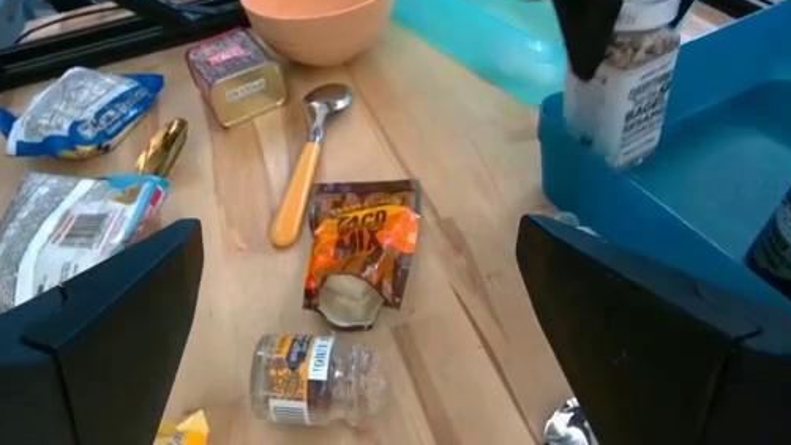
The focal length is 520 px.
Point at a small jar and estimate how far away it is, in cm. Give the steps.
Position in the image: (318, 382)
Endpoints: (251, 376), (386, 385)
Apparent size = √((386 − 251)² + (385 − 376)²) = 135 px
Physical size ≈ 6.5 cm
Distance = focal length × physical size ÷ apparent size = 520 × 6.5 ÷ 135 = 25.0 cm
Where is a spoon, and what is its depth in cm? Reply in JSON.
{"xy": [329, 98], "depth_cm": 45.7}
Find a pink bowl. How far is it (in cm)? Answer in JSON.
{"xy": [318, 0], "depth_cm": 55.4}
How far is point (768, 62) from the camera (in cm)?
39.2
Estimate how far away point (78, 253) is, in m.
0.304
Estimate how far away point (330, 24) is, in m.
0.440
